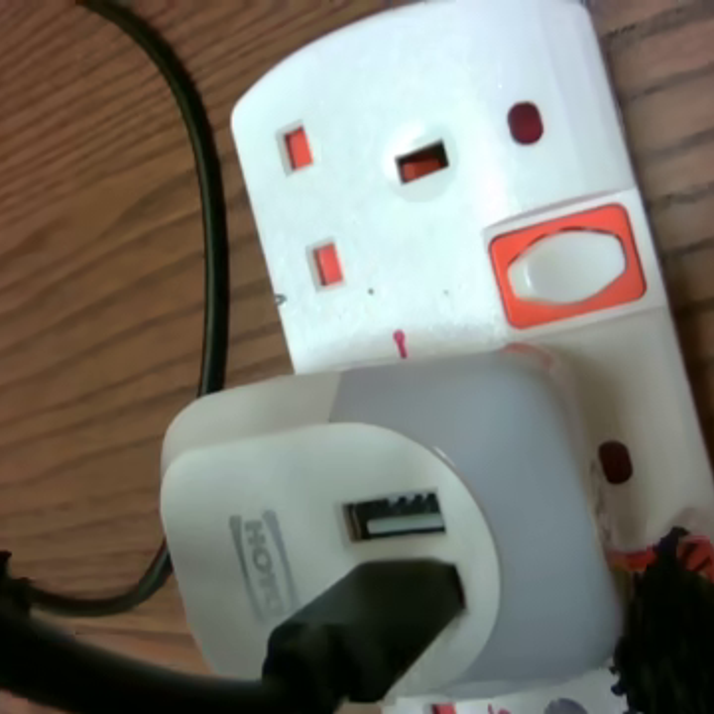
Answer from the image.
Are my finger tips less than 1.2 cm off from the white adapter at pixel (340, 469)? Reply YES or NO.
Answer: NO.
